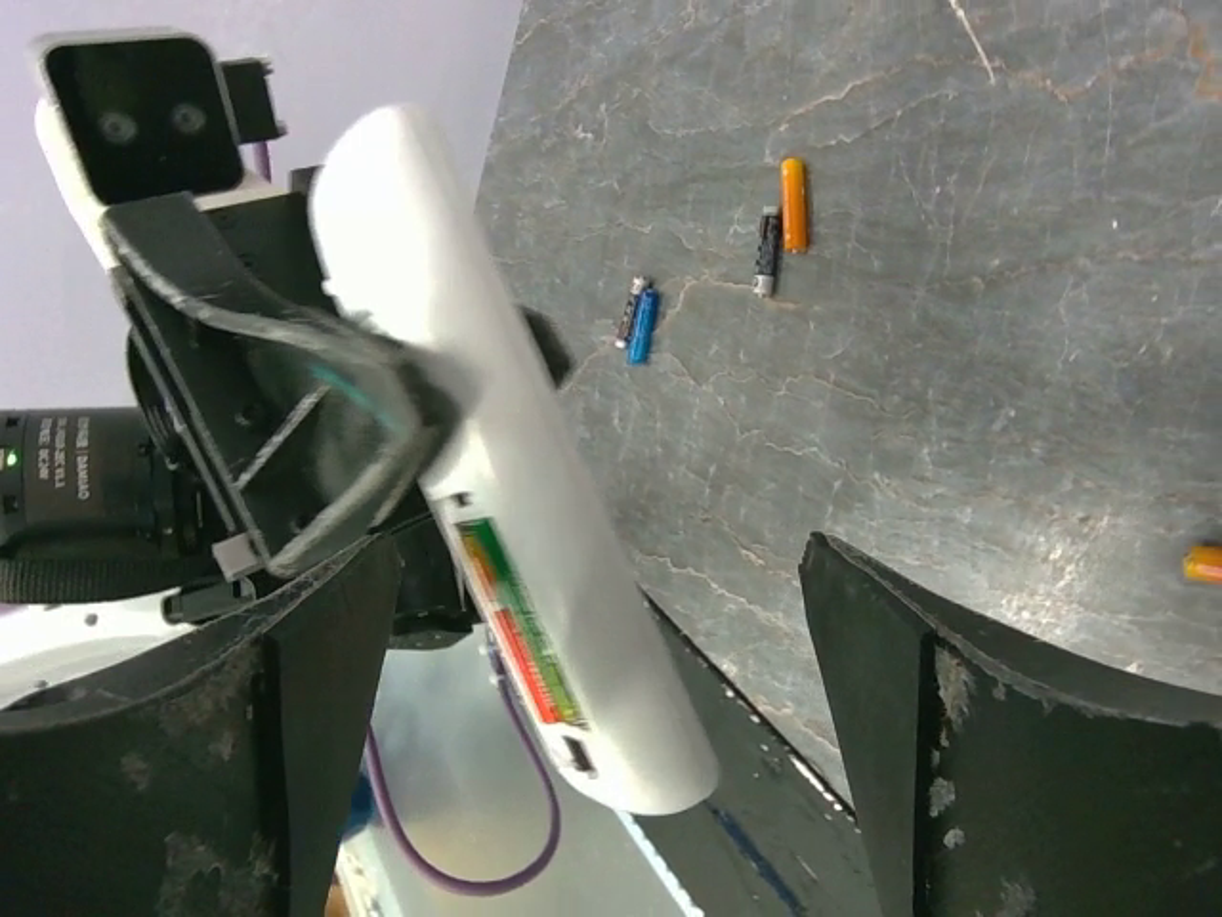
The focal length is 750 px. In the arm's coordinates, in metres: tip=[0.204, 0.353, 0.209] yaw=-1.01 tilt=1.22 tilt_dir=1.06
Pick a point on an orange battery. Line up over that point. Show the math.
Orange battery: pixel (793, 203)
Spot straight below the gripper: (596, 551)
Error right in the picture ≈ -0.088 m, ignoring height (the point only appears right of the landing spot because of the viewpoint)
Error up in the picture ≈ 0.153 m
Picture right, in the arm's axes = (cos(yaw), sin(yaw)) = (cos(-1.01), sin(-1.01)) = (0.532, -0.847)
Picture up, in the arm's axes = (-sin(yaw), cos(yaw)) = (0.847, 0.532)
Move = error right · picture right + error up · picture up = -0.088 · (0.532, -0.847) + 0.153 · (0.847, 0.532) = (0.083, 0.156) m
Goal = tip + move = (0.204, 0.353) + (0.083, 0.156) = (0.287, 0.509) m
Distance to move = √(0.083² + 0.156²) = 0.177 m
Lined up to begin with (within 0.02 m)? 0.177 ≥ 0.02, so no
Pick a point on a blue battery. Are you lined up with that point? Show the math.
Blue battery: pixel (640, 318)
Spot straight below the gripper: (596, 551)
Error right in the picture ≈ -0.200 m, ignoring height (the point only appears right of the landing spot because of the viewpoint)
Error up in the picture ≈ 0.125 m
Picture right, in the arm's axes = (cos(yaw), sin(yaw)) = (cos(-1.01), sin(-1.01)) = (0.532, -0.847)
Picture up, in the arm's axes = (-sin(yaw), cos(yaw)) = (0.847, 0.532)
Move = error right · picture right + error up · picture up = -0.200 · (0.532, -0.847) + 0.125 · (0.847, 0.532) = (-0.001, 0.236) m
Goal = tip + move = (0.204, 0.353) + (-0.001, 0.236) = (0.203, 0.589) m
Distance to move = √((-0.001)² + 0.236²) = 0.236 m
Lined up (within 0.02 m)? 0.236 ≥ 0.02, so no
